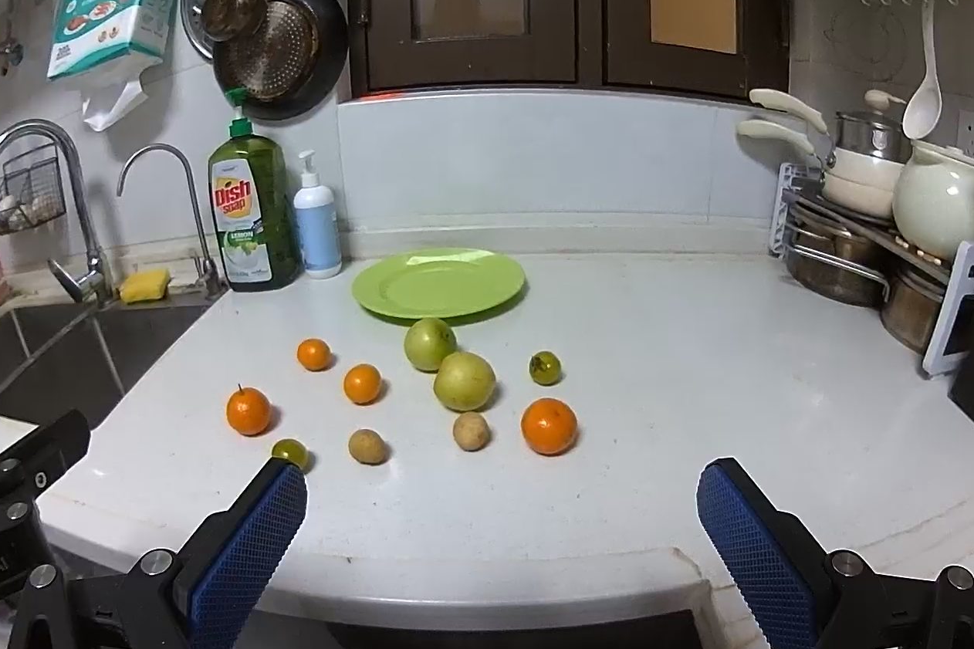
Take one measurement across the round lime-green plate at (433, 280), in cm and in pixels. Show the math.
True span ≈ 22.4 cm
Edges: (352, 285), (524, 281)
Span in pixels = sqrt((524 - 352)^2 + (285 - 281)^2) = 172 px
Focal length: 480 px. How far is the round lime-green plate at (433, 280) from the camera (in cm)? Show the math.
Depth = focal length * true span / span in pixels = 480 * 22.4 / 172 = 62.5 cm
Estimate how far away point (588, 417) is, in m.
0.390
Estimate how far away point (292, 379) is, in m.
0.439
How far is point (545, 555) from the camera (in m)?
0.268
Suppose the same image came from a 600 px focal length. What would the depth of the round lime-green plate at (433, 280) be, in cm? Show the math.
Depth = focal length * true span / span in pixels = 600 * 22.4 / 172 = 78.1 cm
